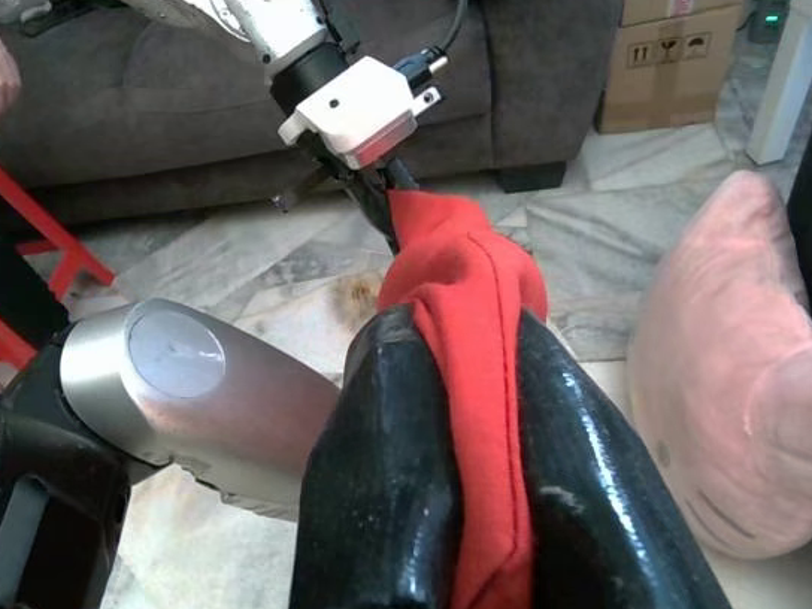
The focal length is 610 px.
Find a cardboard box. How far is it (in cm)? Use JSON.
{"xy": [670, 63], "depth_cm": 117.4}
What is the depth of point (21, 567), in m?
0.20
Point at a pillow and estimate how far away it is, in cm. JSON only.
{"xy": [747, 403], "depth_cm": 59.8}
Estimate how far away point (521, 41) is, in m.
0.99
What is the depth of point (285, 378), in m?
0.33
